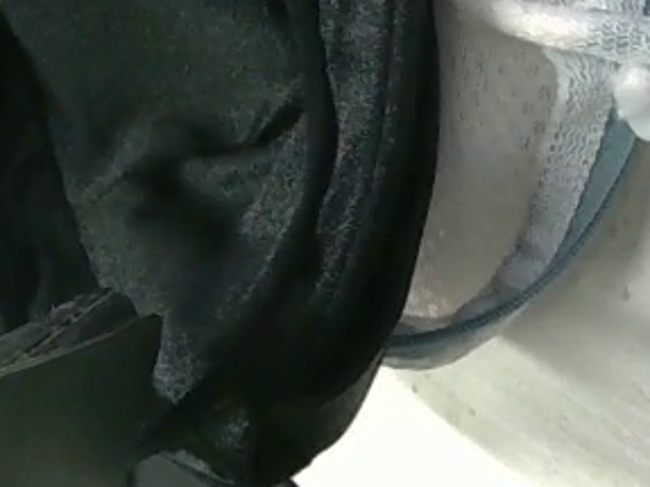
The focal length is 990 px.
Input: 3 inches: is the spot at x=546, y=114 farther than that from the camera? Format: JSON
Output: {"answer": true}
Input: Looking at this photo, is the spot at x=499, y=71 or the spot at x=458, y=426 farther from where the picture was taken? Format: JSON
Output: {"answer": "spot at x=458, y=426"}
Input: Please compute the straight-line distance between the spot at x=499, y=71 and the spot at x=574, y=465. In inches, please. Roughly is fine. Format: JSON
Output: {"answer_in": 3}
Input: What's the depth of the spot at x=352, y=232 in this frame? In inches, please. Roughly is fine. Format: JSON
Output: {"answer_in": 6}
